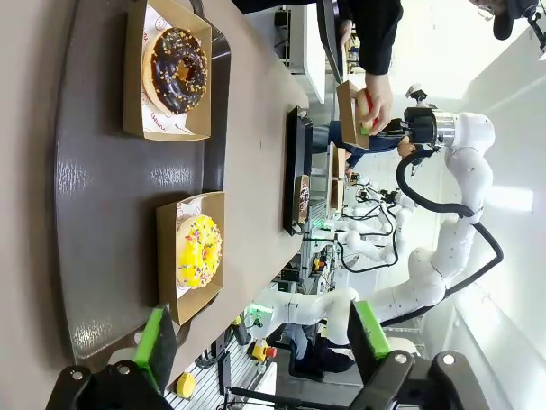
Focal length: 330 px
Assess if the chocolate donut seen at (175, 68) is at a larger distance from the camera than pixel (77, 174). yes
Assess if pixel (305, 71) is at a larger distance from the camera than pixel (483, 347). no
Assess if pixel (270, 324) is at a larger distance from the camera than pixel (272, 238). yes
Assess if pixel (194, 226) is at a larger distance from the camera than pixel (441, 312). no
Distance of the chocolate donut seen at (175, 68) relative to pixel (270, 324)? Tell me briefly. roughly 1.024 m
